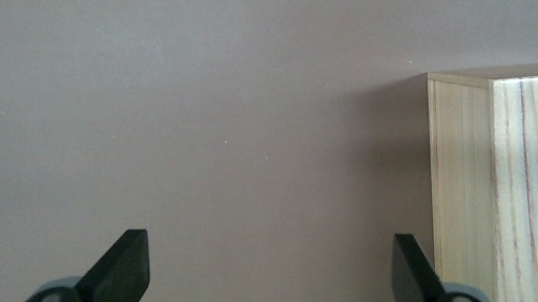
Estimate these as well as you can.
forward distance from fingertips along the gripper's axis to the wooden box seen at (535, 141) (inches) = 10.0
the wooden box left-right offset from the jaws (inches; count right as positive) = 9.9
